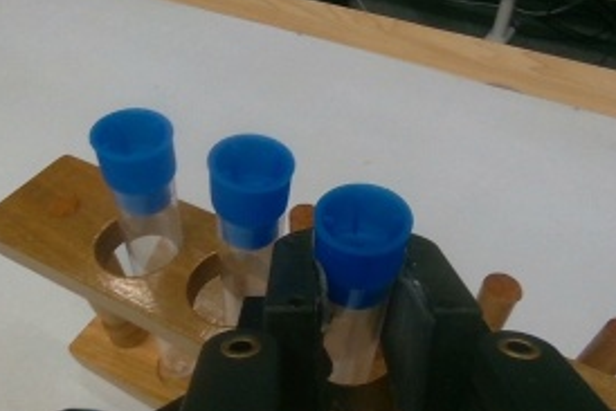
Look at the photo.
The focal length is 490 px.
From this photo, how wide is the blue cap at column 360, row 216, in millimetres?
13 millimetres
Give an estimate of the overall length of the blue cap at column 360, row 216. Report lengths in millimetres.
19 millimetres
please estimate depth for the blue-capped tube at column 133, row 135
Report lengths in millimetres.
101 millimetres
